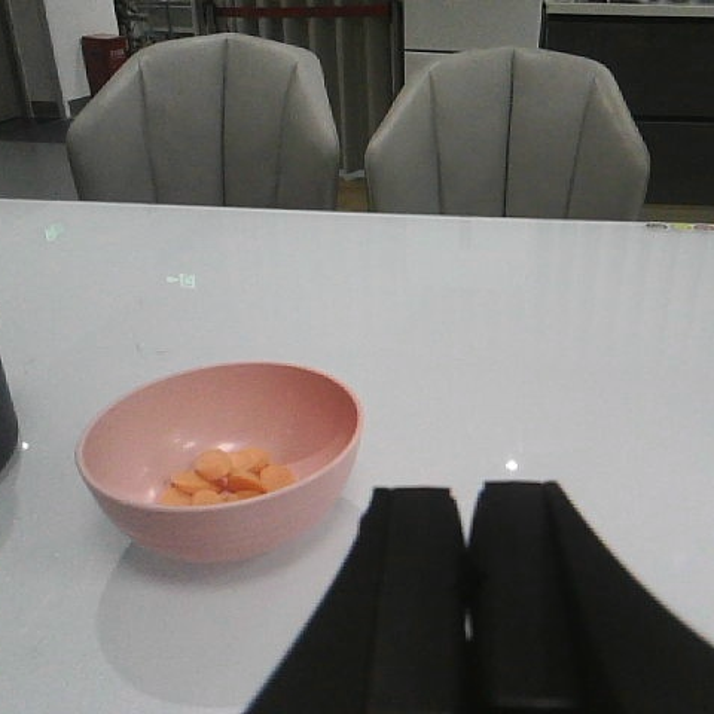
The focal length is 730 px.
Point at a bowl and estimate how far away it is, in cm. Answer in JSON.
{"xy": [290, 409], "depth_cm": 42.1}
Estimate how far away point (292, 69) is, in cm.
131.7
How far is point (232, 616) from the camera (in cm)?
32.9
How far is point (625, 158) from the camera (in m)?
1.19
